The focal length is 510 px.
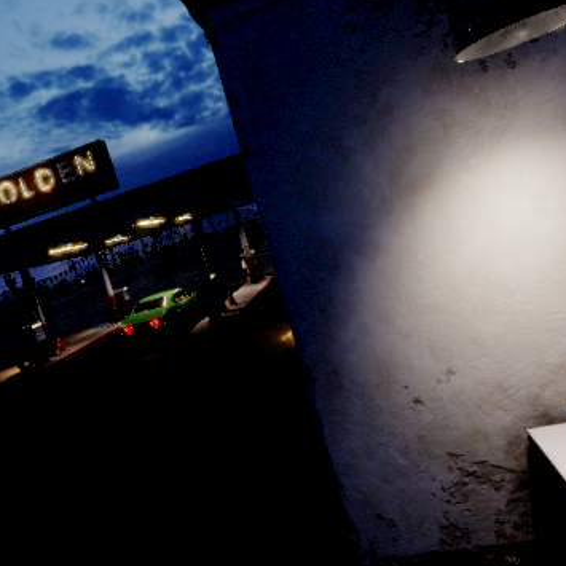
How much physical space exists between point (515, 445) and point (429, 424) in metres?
0.45

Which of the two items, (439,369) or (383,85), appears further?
(439,369)

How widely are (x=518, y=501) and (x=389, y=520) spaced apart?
2.28 ft

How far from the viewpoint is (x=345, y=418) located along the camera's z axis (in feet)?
9.51

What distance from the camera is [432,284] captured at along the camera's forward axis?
273cm

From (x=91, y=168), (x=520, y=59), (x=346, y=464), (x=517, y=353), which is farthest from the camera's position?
(x=91, y=168)

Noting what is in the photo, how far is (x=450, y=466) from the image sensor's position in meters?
2.87

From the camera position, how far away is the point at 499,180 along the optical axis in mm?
2622

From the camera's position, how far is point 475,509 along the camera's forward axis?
2891 millimetres

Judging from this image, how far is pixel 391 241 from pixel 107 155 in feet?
50.8

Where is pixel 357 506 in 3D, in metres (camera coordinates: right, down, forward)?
(0.44, 1.32, 2.97)

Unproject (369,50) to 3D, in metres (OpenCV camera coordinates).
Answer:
(0.40, -1.10, 2.60)

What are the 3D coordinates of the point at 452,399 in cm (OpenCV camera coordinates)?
(90, 64, 281)

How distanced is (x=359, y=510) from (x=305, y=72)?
2.43 m

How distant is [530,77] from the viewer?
8.34 feet

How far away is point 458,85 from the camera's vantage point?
258 centimetres

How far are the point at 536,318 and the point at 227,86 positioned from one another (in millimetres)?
1950

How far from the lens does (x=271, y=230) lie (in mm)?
2779

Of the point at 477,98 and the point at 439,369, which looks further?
the point at 439,369

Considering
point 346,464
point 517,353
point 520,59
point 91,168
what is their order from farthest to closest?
point 91,168 → point 346,464 → point 517,353 → point 520,59

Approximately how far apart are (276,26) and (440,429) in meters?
2.26

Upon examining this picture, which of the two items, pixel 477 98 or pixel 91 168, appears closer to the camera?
pixel 477 98

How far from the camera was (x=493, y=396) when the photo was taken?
2784 mm
